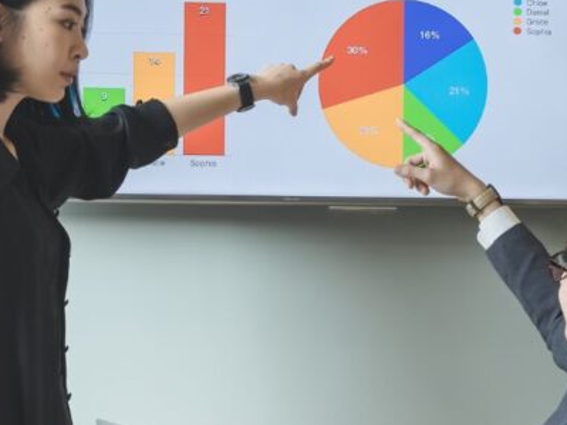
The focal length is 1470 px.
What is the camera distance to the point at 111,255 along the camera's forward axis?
309cm

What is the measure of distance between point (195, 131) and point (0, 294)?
88cm

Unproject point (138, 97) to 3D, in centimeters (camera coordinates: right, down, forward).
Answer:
(-29, -23, 302)

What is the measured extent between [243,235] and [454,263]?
442 millimetres

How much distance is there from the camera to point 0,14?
2388 mm

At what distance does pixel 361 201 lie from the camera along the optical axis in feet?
9.86

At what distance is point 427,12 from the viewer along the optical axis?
118 inches

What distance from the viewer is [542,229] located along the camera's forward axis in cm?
305

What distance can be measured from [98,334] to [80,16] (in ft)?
2.70

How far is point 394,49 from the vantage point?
302cm

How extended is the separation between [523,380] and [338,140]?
634mm

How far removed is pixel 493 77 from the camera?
3.00m

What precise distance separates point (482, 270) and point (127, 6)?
904mm

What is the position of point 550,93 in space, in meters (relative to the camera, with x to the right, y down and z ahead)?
(0.55, -0.25, 2.99)

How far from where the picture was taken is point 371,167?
301cm

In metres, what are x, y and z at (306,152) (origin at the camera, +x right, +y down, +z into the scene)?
(0.05, -0.12, 3.02)

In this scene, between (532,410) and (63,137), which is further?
(532,410)

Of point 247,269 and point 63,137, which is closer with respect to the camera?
point 63,137

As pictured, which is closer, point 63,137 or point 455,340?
point 63,137

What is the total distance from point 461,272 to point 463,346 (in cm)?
16

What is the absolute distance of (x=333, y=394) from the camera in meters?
3.07
